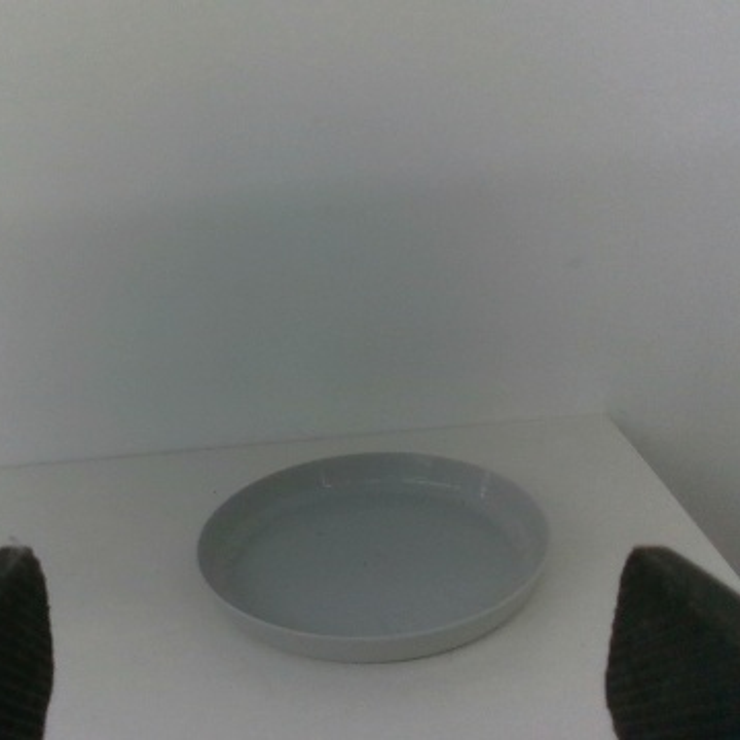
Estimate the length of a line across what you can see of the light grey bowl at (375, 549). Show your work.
True size ≈ 18.0 cm
Opposite edges: (198, 558), (545, 558)
Apparent size = 545 - 198 = 347 px
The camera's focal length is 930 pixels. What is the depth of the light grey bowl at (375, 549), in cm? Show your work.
Distance = focal length × true size / apparent size = 930 × 18.0 / 347 = 48.2 cm
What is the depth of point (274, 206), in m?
0.60
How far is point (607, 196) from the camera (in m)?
0.60
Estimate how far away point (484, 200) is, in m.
0.60
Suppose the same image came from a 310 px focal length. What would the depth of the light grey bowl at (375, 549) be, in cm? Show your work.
Distance = focal length × true size / apparent size = 310 × 18.0 / 347 = 16.1 cm
